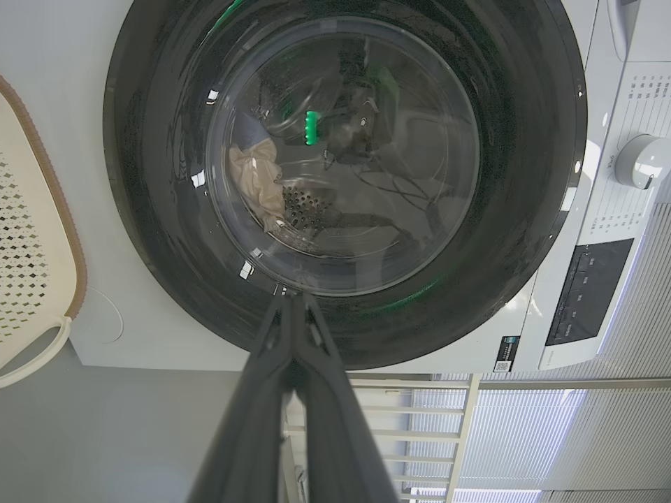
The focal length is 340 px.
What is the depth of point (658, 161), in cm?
31.6
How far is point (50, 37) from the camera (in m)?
0.34
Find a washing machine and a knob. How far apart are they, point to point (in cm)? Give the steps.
Washing machine: pixel (255, 149), depth ≈ 44.8 cm
Knob: pixel (646, 156), depth ≈ 31.6 cm
Offset across the image ≈ 39.8 cm
Depth offset = 44.8 - 31.6 = 13.2 cm
Distance = √(offset across the image² + depth offset²) = √(39.8² + 13.2²) = 41.9 cm
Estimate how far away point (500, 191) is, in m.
0.34
